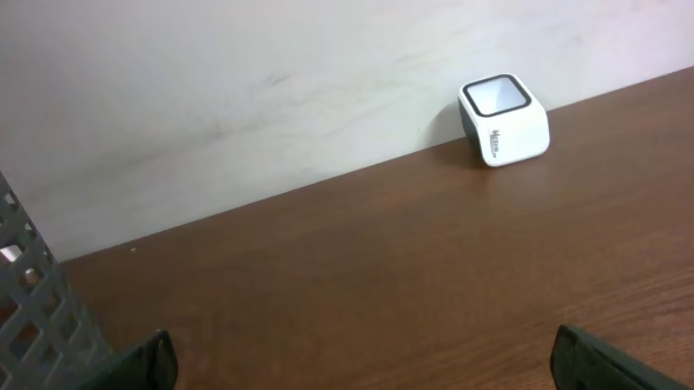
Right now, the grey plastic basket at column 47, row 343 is 27.0 cm from the gripper tips.
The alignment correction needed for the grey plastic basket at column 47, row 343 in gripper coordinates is 21.3 cm left and 11.7 cm down.
